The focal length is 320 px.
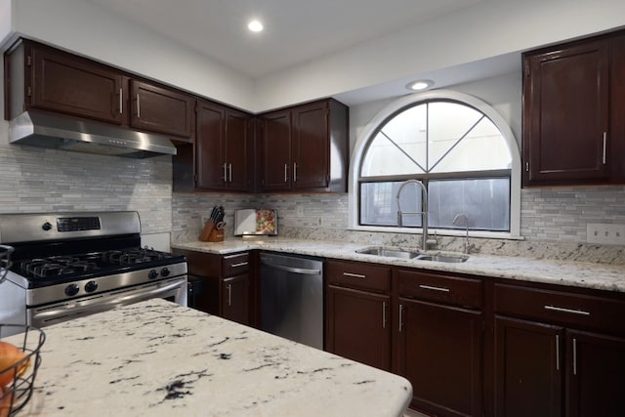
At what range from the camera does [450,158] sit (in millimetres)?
2645

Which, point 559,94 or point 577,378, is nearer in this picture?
point 577,378

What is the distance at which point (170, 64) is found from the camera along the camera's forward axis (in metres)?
2.56

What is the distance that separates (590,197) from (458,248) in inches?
33.8

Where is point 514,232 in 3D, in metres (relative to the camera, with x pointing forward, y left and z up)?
(2.29, -1.43, -0.17)

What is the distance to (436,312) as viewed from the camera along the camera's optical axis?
1974mm

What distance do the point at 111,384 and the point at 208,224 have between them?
2526 mm

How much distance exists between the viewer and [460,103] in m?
2.59

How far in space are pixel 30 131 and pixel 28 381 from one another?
1790 millimetres

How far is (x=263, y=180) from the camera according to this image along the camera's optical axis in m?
3.30

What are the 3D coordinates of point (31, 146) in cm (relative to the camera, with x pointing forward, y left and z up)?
(214, 186, 41)

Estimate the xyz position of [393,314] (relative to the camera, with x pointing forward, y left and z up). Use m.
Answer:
(2.15, -0.53, -0.71)

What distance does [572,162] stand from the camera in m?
1.85

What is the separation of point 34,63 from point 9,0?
1.09 feet

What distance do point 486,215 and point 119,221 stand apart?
9.34ft

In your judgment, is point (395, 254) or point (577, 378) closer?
point (577, 378)

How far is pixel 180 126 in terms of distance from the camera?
267cm

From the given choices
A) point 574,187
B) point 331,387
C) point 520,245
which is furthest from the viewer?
point 520,245

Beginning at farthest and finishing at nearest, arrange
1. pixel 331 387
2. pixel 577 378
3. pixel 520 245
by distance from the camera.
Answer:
1. pixel 520 245
2. pixel 577 378
3. pixel 331 387

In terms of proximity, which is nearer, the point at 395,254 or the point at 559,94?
the point at 559,94

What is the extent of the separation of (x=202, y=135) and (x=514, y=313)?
2627mm

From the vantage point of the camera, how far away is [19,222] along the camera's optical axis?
2.04m

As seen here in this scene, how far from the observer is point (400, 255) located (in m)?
2.69
